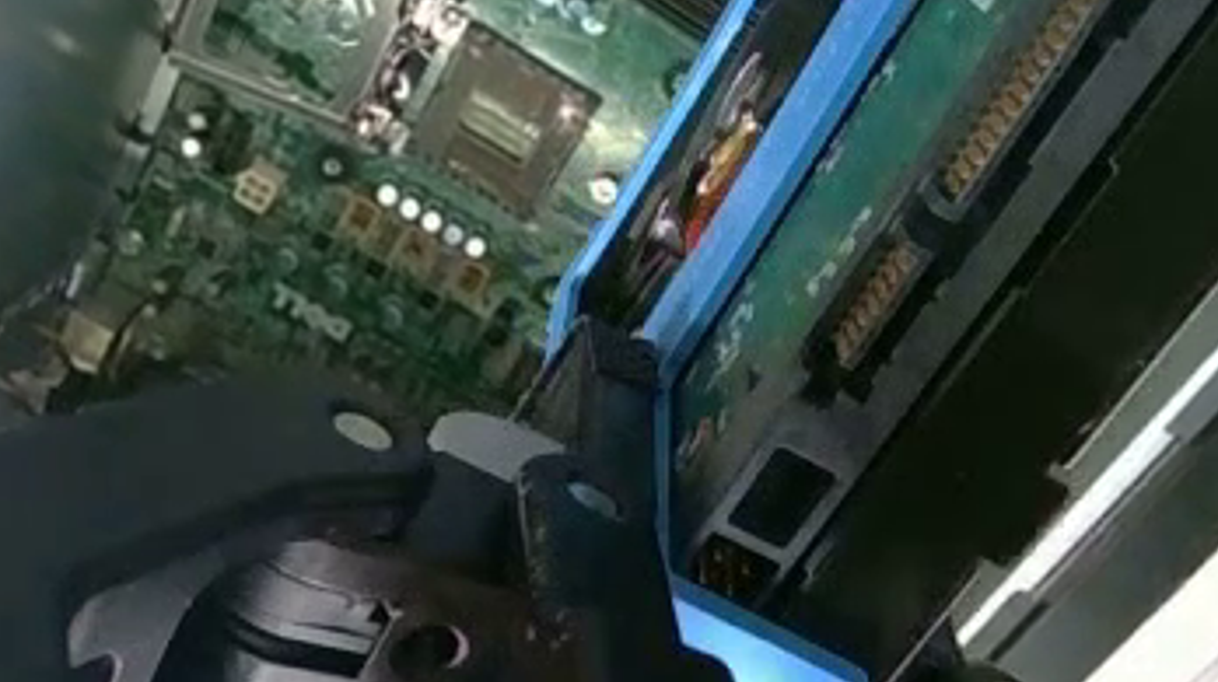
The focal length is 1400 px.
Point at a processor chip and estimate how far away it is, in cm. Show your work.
Pixel: (509, 120)
Edges: (441, 85), (564, 160)
Apparent span = √((564 - 441)² + (160 - 85)²) = 144 px
Physical span ≈ 4.0 cm
Distance from the camera = focal length · physical span / apparent span = 1400 · 4.0 / 144 = 38.9 cm
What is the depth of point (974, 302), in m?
0.118
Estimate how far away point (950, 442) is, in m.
0.123
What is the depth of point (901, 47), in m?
0.132
